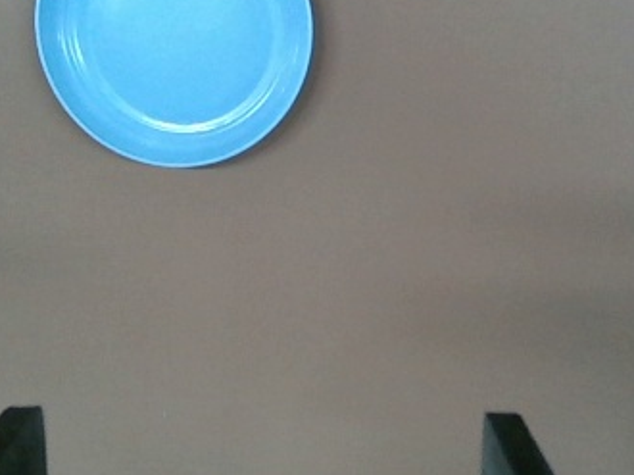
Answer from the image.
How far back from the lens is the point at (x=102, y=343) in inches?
I'd estimate 24.2 inches.
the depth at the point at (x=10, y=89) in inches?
Looks like 21.8 inches.
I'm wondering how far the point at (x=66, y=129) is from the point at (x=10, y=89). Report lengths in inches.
About 2.0 inches, straight-line.
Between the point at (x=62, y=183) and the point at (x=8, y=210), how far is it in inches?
Looks like 2.0 inches.
